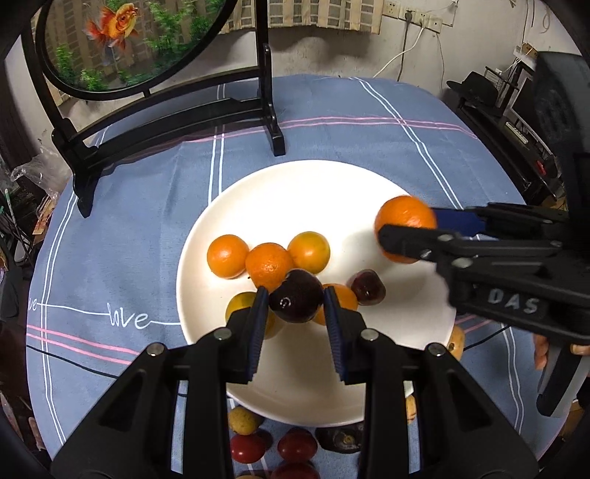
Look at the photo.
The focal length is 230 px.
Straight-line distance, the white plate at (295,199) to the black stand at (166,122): 9.4 inches.
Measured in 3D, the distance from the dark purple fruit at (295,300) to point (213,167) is 9.7 inches.
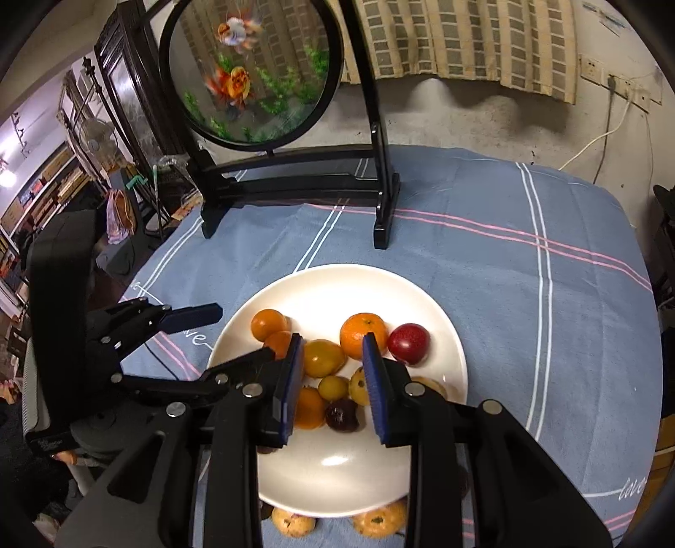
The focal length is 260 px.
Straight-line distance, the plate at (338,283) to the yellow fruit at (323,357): 3.7 inches.
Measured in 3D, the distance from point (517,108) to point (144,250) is 92.1 inches.
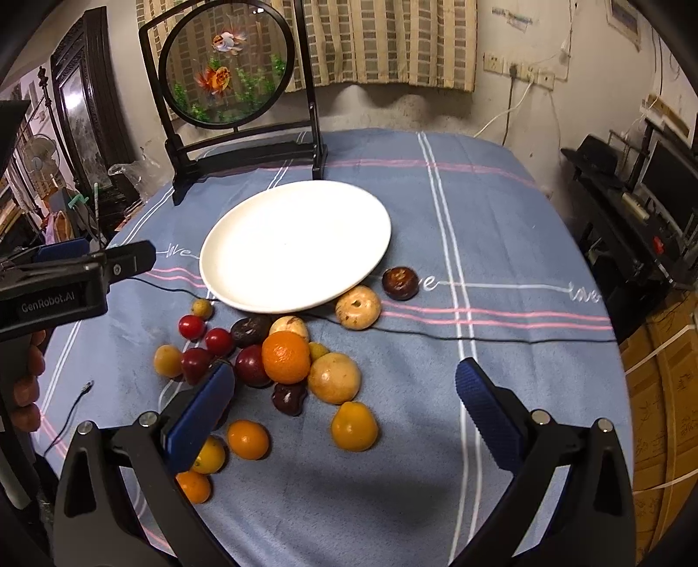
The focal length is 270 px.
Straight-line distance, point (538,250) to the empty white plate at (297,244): 13.6 inches.
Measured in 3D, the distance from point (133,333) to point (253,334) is 8.5 inches.
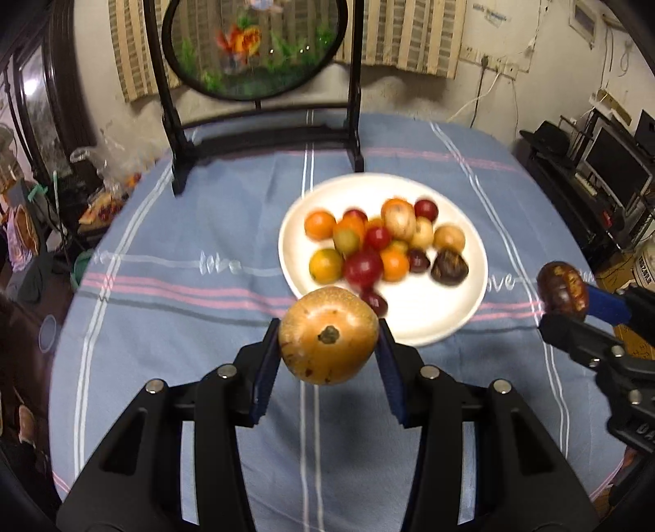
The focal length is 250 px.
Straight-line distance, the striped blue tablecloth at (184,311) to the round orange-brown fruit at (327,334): 9.2 inches.
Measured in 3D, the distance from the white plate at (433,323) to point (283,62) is 17.2 inches.
